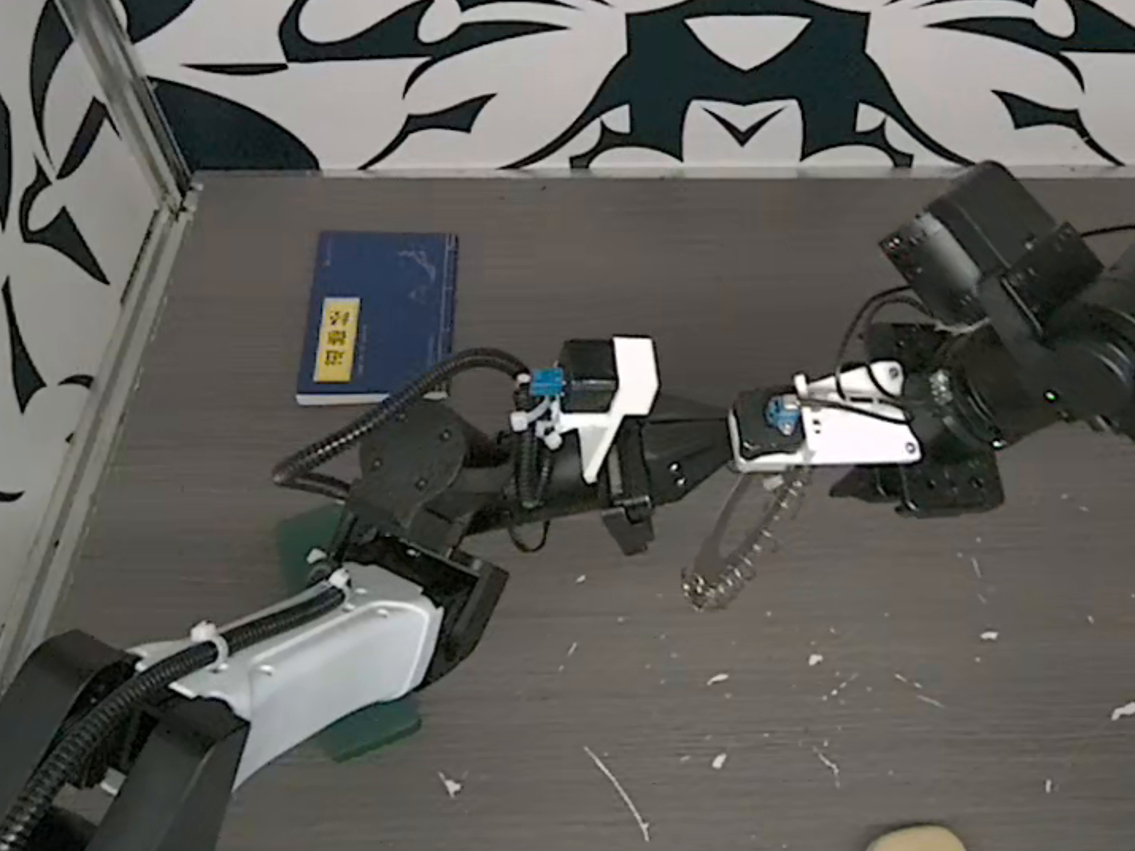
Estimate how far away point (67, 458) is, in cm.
108.0
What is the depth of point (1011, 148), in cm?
124.5
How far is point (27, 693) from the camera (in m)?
0.465
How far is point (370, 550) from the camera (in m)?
0.671
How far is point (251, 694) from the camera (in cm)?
50.1
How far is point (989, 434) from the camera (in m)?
0.579
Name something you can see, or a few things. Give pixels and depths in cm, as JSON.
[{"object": "blue booklet", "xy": [381, 315], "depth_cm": 110.3}]
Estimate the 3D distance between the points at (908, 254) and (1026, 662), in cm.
50.1
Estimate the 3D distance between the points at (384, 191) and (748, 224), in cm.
37.5
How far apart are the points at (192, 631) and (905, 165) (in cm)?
93.3
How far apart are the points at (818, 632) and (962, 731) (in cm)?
12.5
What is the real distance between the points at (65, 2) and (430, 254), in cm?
38.9
